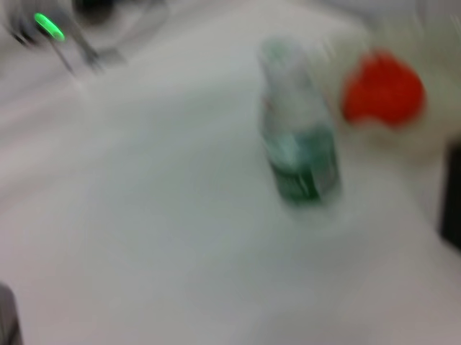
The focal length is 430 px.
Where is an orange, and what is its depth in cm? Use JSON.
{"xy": [382, 89], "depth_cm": 45.6}
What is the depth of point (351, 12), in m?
0.690
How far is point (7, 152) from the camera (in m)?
0.677
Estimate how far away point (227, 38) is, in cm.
76.3
